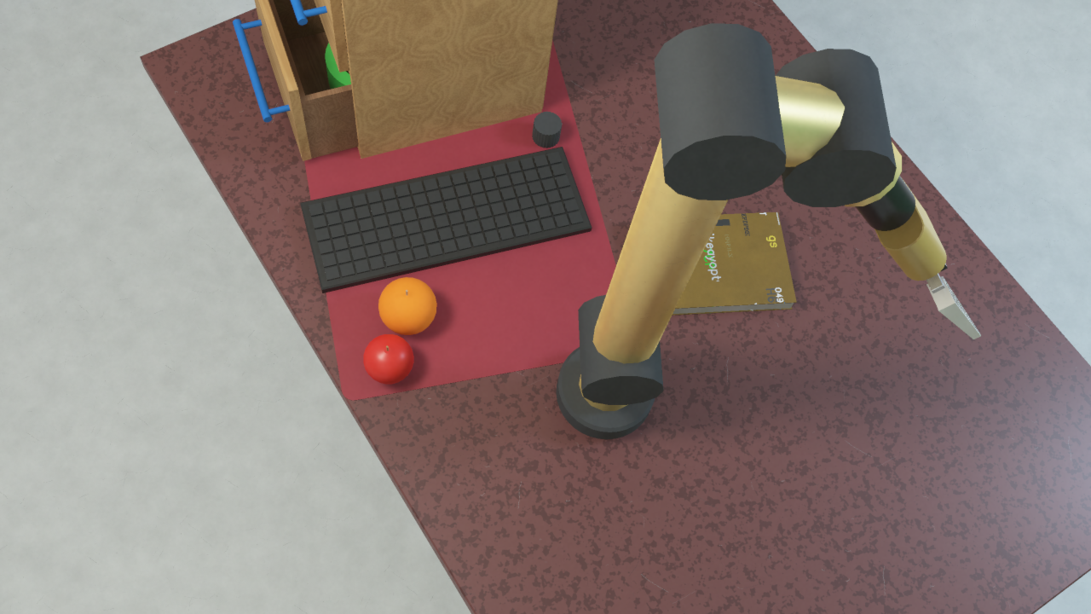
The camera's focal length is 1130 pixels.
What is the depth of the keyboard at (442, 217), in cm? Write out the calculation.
True span ~ 35.5 cm
Opposite edges: (311, 248), (576, 186)
Apparent span = sqrt((576 - 311)**2 + (248 - 186)**2) = 272 px
Depth = focal length * true span / apparent span = 1130 * 35.5 / 272 = 147.5 cm
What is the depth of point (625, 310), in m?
1.113
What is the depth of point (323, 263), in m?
1.423
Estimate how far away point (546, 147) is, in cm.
154.1
